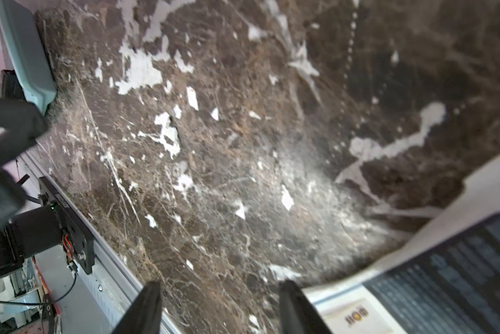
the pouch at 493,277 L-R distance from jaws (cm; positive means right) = 9.2
